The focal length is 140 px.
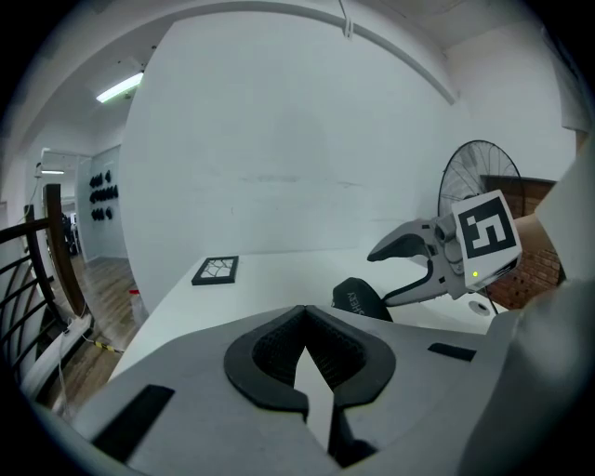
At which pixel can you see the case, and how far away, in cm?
(360, 298), 17.1 cm

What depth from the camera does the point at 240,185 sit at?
1.476 ft

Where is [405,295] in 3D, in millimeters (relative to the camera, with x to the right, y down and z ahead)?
(136, 76, 150)

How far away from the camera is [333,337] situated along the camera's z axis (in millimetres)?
71

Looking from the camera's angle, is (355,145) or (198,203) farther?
(355,145)

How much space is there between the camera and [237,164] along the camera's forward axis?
43.0 cm

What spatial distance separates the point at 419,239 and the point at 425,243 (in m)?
0.01

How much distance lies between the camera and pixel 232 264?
15.45 inches

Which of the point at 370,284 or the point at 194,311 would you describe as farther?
the point at 370,284

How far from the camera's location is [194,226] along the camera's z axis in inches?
17.12

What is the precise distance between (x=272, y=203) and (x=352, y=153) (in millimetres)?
395

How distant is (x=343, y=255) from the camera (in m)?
0.54

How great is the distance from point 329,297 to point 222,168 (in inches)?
20.10

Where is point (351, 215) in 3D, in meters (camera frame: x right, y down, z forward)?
(0.220, -0.094, 0.586)

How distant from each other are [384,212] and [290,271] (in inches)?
21.40

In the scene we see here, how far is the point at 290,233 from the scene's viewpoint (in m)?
0.53

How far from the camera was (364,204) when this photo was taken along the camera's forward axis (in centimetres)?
59.2

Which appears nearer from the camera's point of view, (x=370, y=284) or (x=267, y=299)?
(x=267, y=299)
